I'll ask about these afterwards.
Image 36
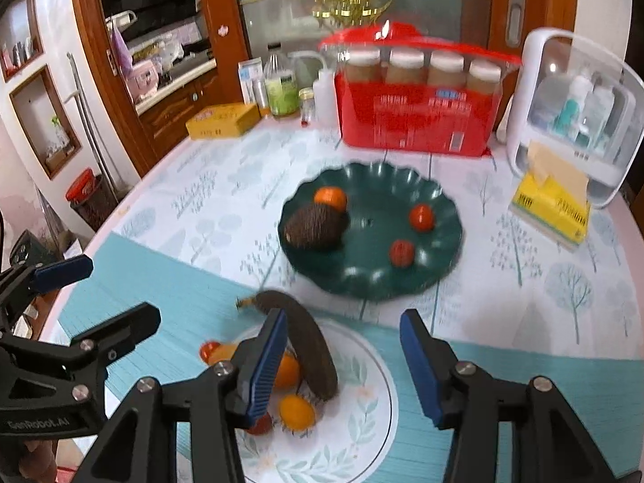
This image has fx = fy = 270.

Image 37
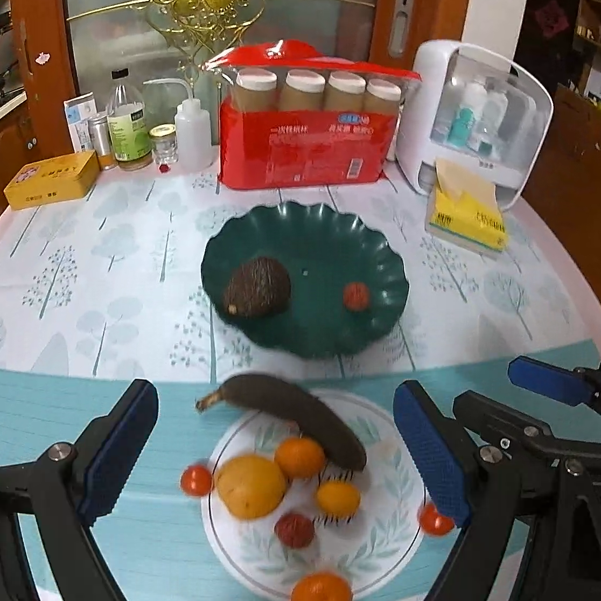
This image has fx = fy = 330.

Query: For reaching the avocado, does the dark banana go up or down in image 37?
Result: up
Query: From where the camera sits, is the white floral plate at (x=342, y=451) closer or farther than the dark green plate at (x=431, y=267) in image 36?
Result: closer
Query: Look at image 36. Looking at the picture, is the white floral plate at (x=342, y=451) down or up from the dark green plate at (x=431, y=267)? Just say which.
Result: down
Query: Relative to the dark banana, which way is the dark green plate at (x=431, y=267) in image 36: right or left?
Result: right
